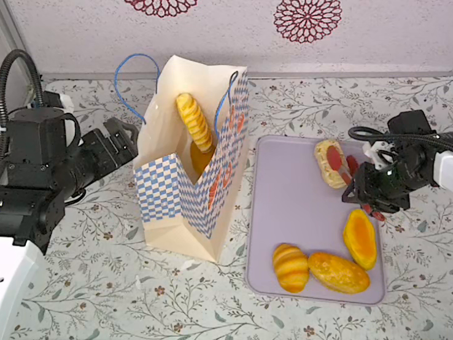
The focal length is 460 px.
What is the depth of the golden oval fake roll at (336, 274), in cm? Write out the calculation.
Physical span ≈ 11.6 cm
Edges: (307, 260), (366, 289)
Span in pixels = √((366 - 307)² + (289 - 260)²) = 66 px
Depth = focal length · physical span / span in pixels = 460 · 11.6 / 66 = 80.8 cm
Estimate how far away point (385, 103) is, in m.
1.186
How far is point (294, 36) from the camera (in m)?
1.206
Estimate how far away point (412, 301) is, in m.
0.865
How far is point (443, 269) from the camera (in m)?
0.903
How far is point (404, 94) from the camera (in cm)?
120.7
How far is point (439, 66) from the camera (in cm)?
127.7
